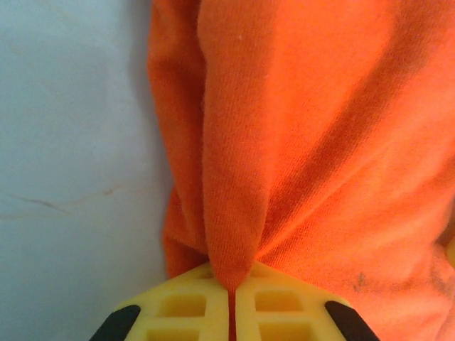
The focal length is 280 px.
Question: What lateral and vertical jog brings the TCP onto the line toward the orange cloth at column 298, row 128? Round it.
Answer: 1 inch right, 2 inches up

